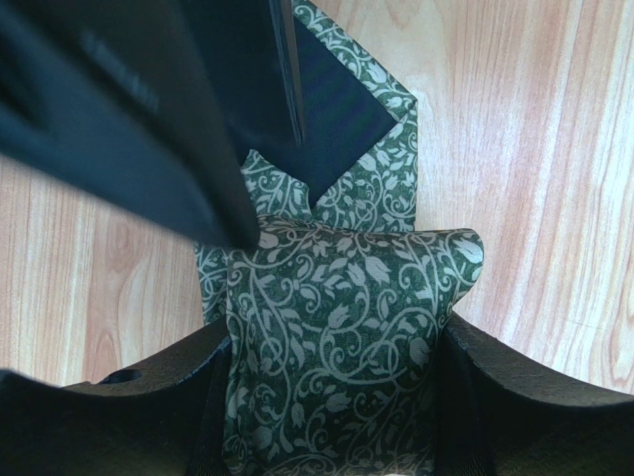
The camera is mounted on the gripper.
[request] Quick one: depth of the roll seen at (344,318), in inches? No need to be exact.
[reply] Approximately 4 inches.
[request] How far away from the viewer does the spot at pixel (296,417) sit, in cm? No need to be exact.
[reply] Approximately 10 centimeters.
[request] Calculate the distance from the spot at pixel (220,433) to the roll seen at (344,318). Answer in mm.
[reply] Approximately 36 millimeters.
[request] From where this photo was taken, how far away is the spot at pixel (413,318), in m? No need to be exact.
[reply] Approximately 0.10 meters.
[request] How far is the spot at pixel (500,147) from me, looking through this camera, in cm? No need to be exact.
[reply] Approximately 14 centimeters.
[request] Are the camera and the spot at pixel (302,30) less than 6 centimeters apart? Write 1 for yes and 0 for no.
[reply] 0
